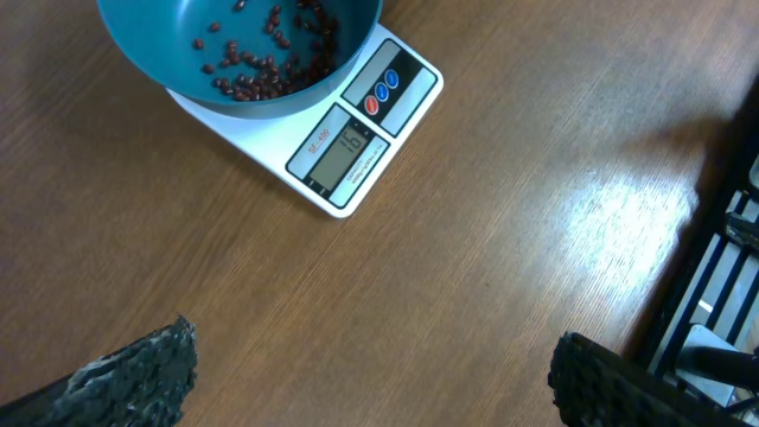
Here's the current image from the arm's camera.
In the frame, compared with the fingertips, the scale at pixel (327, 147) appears higher.
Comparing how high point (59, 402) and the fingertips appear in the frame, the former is lower.
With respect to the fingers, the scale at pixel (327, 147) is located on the left.
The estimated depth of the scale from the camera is 30 cm.
